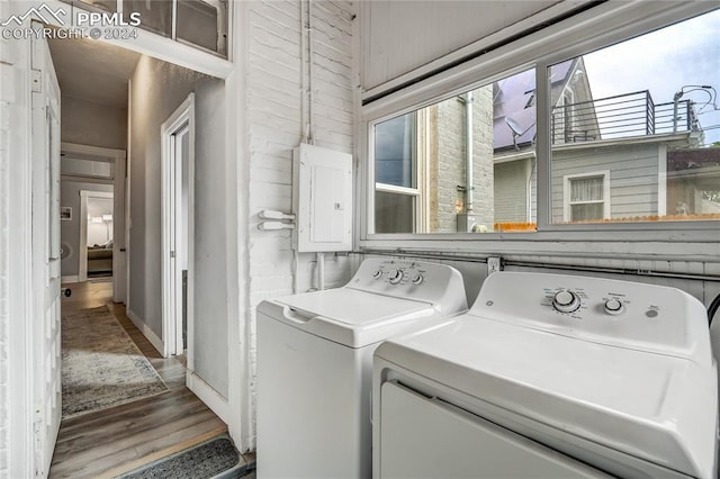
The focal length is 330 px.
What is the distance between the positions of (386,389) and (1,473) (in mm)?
1501

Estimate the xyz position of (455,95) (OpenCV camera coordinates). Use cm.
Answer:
(50, -76, 175)

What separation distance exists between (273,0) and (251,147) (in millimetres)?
821

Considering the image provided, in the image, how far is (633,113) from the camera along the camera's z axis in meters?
1.24

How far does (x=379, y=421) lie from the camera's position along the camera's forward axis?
0.90 metres

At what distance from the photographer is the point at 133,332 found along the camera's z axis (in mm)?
3654

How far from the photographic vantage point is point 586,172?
1339 millimetres

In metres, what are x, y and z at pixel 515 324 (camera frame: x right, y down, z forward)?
(0.52, 0.28, 1.12)

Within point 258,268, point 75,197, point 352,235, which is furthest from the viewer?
point 75,197

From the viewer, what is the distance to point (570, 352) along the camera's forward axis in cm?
86

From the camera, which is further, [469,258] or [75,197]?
[75,197]

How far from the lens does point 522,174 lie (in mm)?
1568

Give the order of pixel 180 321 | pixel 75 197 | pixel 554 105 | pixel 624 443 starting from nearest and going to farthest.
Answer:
pixel 624 443 < pixel 554 105 < pixel 180 321 < pixel 75 197

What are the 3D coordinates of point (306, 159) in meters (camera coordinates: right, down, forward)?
(-0.29, -0.44, 1.84)

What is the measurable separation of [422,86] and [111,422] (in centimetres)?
263

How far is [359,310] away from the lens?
1245mm

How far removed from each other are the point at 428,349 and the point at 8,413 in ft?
5.13

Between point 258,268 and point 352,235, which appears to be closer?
point 258,268

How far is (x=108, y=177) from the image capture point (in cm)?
644

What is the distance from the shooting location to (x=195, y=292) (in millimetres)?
2375

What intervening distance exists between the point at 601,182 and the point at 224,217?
1.83m

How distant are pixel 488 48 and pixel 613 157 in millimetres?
723
